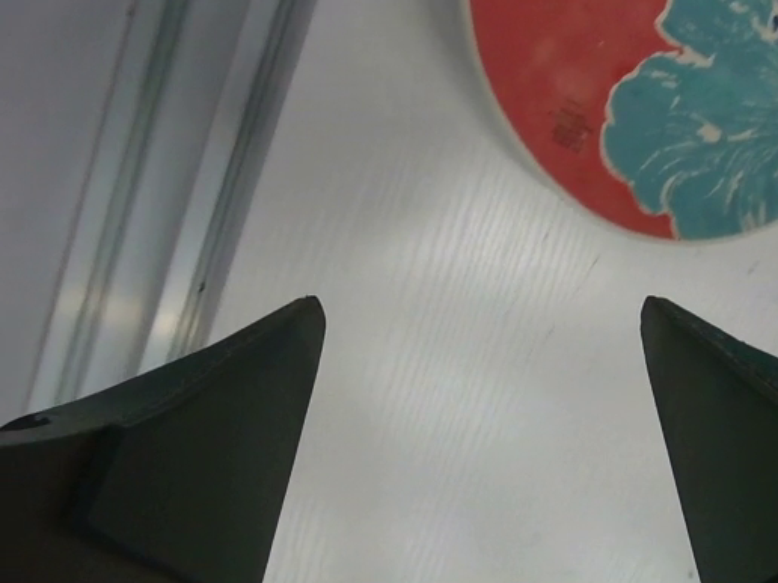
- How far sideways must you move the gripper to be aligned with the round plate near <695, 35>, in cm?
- Right 9.4 centimeters.
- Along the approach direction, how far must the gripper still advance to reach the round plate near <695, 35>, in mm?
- 135 millimeters.
